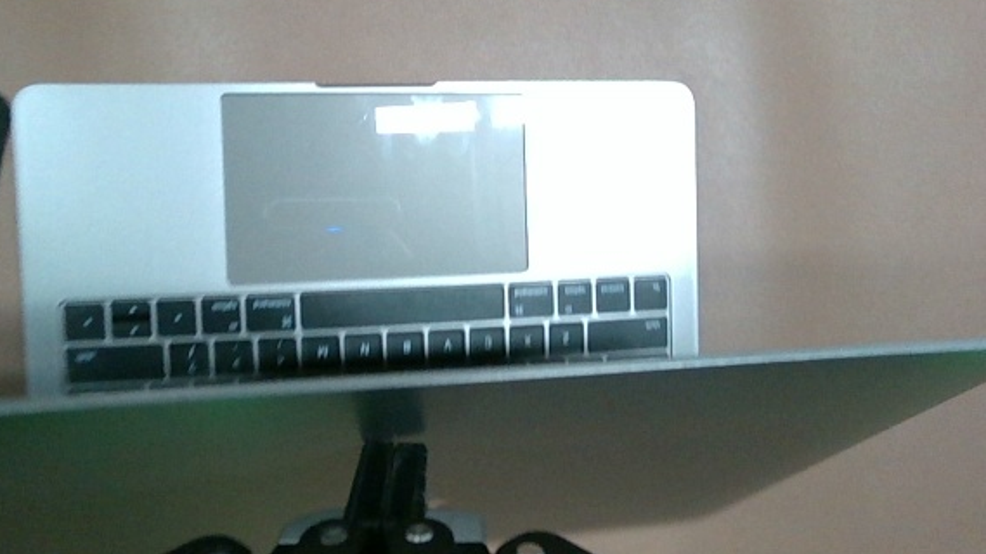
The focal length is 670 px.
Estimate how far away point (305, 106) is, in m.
0.298
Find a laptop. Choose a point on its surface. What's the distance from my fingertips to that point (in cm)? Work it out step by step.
Where the fingertips would meet: pixel (394, 484), depth: about 16.4 cm
Laptop: pixel (276, 231), depth: about 29.7 cm
Ahead = object depth - fingertip depth = 29.7 - 16.4 = 13.3 cm
Right of the fingertips: about -6.1 cm
Down from the fingertips: about -6.2 cm
Distance = sqrt(ahead^2 + right^2 + down^2) = sqrt(13.3^2 + (-6.1)^2 + (-6.2)^2) = 15.9 cm
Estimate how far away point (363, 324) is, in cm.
30.2
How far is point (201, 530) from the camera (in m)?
0.265
